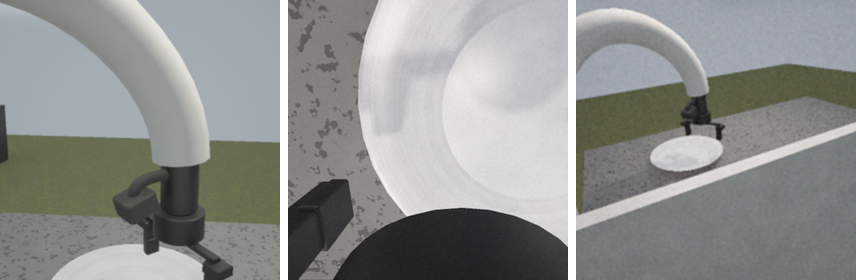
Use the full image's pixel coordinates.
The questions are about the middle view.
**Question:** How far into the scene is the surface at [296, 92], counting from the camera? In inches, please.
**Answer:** 7.3 in.

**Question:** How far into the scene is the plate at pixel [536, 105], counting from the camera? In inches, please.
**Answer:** 6.1 in.

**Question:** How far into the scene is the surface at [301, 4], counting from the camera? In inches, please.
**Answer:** 6.5 in.

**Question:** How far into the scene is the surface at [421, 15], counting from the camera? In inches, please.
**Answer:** 5.5 in.

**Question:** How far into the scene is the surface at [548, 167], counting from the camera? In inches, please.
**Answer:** 6.6 in.

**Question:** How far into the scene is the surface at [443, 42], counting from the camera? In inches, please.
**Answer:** 5.9 in.

